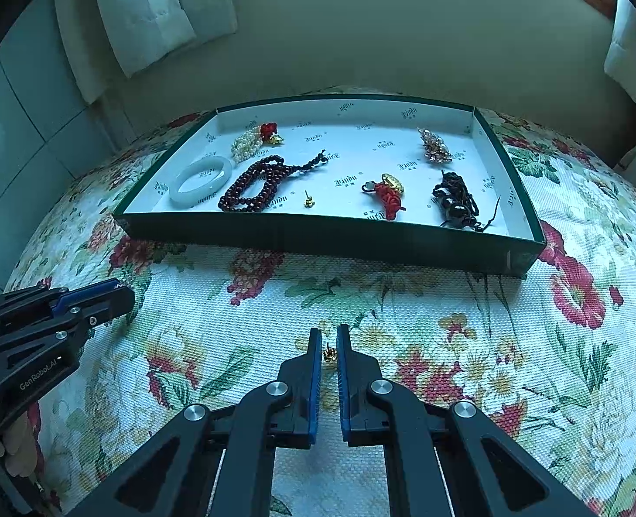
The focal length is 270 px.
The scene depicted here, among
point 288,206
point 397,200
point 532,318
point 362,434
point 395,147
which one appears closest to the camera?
point 362,434

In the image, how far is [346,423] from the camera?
6.2cm

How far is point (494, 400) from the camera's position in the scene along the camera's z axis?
100 mm

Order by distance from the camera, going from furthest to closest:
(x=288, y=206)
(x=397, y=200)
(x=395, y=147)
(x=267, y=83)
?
(x=267, y=83) → (x=395, y=147) → (x=288, y=206) → (x=397, y=200)

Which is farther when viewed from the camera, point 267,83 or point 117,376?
point 267,83

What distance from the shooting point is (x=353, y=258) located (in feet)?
0.544

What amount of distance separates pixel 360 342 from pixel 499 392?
0.082 metres

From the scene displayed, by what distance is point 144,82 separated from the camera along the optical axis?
1.525 feet

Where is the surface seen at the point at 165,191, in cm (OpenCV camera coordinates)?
(-16.6, -7.4, 25.2)

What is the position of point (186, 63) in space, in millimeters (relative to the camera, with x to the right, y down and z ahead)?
(-301, -444, 430)

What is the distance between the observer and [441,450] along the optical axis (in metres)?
0.055

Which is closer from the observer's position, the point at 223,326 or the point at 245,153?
the point at 223,326

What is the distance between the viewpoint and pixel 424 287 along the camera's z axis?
0.480ft

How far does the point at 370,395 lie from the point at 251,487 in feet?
0.141

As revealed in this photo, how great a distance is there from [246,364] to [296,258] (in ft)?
0.242

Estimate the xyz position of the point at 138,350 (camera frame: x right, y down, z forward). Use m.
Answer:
(-0.123, 0.061, 0.144)

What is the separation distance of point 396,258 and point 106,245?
0.928 ft

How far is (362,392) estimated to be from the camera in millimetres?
73

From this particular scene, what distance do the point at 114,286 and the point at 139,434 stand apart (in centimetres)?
10.0

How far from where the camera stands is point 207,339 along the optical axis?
0.475ft

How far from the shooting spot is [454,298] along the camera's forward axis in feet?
0.458

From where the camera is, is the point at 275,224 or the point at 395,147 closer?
the point at 275,224

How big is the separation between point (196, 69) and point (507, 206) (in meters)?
0.633
